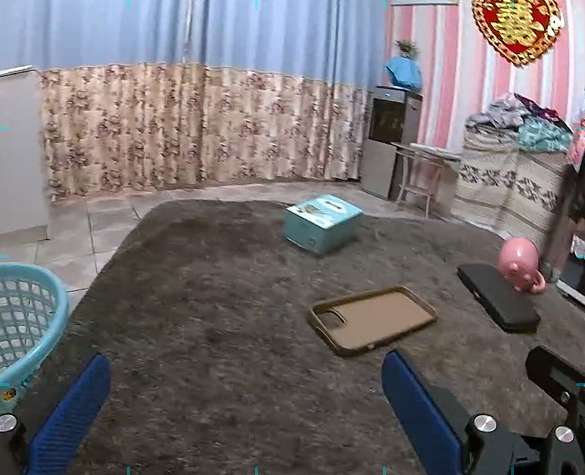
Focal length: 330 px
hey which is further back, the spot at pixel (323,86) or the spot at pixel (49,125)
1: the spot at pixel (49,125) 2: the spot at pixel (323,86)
2: the spot at pixel (323,86)
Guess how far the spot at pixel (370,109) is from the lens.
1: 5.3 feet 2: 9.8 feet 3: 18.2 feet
2: 9.8 feet
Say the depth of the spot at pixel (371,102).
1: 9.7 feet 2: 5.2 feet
1: 9.7 feet
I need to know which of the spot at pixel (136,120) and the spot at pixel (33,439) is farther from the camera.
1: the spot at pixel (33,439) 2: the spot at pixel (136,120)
2: the spot at pixel (136,120)
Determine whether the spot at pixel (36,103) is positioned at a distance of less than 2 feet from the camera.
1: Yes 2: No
2: No
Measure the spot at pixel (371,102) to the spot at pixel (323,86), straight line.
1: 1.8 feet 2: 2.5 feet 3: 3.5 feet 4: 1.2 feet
1: 1.8 feet
